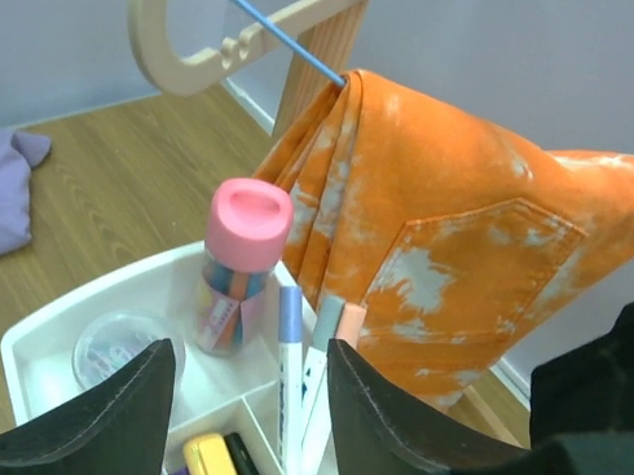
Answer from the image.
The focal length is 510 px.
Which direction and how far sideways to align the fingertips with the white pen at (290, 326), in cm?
right 1.7cm
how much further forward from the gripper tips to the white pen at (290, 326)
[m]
~0.075m
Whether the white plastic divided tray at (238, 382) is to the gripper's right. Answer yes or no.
no
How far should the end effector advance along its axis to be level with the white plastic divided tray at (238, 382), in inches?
~3.3in
